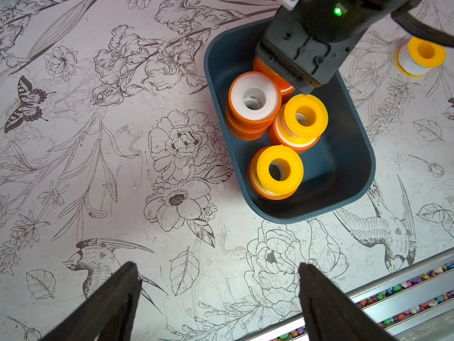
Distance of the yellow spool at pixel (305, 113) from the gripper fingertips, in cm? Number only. 23.7
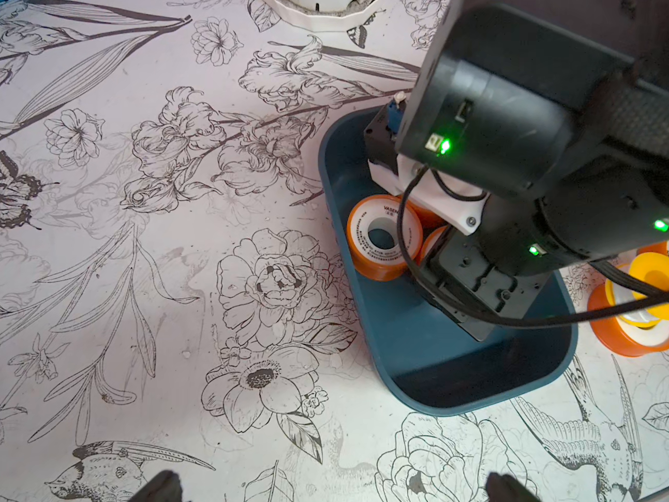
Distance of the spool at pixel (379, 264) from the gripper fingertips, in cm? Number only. 22.8
